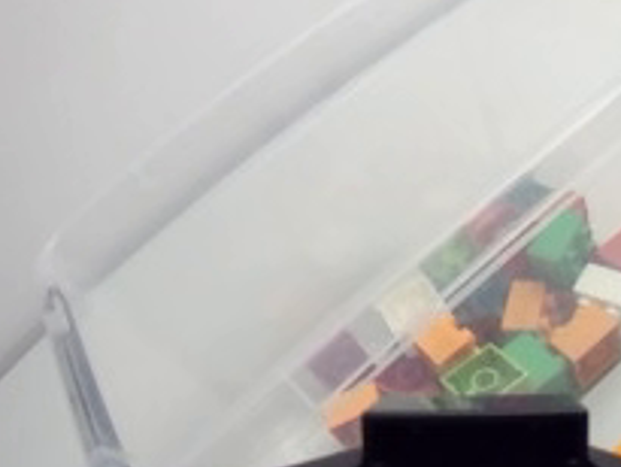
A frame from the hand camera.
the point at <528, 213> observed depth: 0.204m
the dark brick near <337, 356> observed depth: 0.194m
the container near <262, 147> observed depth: 0.351m
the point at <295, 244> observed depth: 0.377m
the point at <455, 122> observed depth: 0.393m
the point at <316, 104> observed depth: 0.355m
